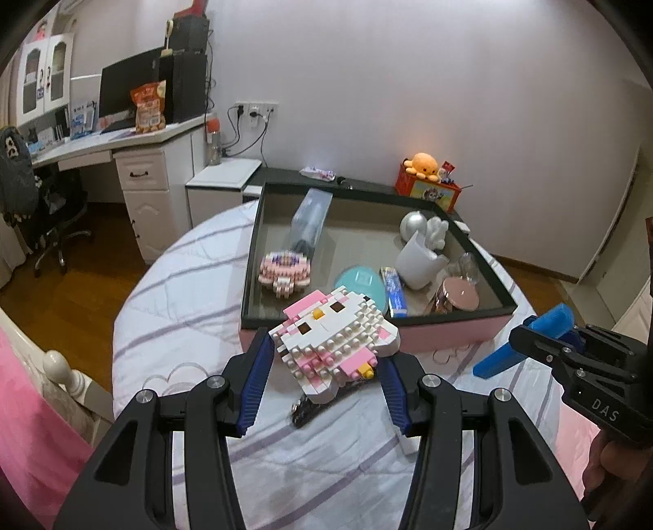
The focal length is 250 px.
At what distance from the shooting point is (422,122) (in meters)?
1.156

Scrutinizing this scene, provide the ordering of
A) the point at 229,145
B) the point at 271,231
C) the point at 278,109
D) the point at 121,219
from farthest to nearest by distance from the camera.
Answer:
the point at 121,219 → the point at 229,145 → the point at 278,109 → the point at 271,231

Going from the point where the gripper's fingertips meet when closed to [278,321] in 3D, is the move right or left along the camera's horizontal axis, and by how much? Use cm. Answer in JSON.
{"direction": "left", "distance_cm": 2.9}

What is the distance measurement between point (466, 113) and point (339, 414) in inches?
62.77

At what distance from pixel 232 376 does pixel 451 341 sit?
0.726ft

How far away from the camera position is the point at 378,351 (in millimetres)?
87

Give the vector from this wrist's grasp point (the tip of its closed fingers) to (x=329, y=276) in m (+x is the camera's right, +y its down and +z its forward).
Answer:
(0.011, -0.026, 0.157)

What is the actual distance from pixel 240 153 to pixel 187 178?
0.393 m

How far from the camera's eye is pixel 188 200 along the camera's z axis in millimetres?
1101

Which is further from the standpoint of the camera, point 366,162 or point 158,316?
point 366,162

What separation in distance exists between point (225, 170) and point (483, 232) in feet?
5.853

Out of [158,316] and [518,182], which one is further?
[518,182]

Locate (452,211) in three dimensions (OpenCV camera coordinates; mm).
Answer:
(758, -325, 1283)

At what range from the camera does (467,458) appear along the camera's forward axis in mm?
140

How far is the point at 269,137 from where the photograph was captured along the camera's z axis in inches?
49.45

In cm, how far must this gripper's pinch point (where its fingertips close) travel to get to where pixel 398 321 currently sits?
8.1

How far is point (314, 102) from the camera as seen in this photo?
1.125m

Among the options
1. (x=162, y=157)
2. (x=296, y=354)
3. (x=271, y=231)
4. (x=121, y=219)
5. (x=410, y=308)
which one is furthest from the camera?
(x=121, y=219)

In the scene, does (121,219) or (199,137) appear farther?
(121,219)

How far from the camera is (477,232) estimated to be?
1598 millimetres

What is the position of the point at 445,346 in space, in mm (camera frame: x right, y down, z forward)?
(129, 81, 228)

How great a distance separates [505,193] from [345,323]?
1.913 m

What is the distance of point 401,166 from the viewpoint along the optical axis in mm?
1308

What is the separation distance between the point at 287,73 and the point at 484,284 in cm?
132.9

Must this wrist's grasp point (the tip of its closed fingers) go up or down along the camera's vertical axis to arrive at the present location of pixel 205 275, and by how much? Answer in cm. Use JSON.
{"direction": "up", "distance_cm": 2.7}

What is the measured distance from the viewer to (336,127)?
3.986 ft

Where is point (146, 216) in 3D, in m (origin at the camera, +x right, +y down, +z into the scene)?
(-0.842, -0.249, 0.985)
